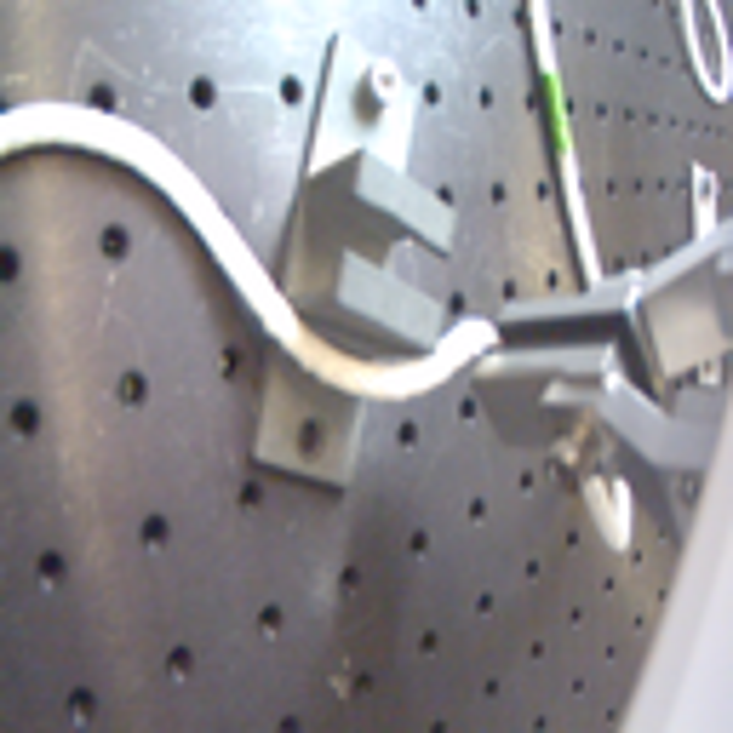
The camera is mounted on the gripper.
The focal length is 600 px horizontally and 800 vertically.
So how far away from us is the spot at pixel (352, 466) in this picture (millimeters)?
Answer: around 152 millimeters
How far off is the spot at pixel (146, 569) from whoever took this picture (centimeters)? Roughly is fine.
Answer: around 12 centimeters
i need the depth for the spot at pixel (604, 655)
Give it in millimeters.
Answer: around 231 millimeters
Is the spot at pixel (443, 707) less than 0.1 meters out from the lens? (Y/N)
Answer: N
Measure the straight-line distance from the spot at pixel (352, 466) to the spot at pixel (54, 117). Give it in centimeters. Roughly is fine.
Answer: around 9 centimeters
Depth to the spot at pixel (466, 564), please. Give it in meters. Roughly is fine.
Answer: around 0.18 meters
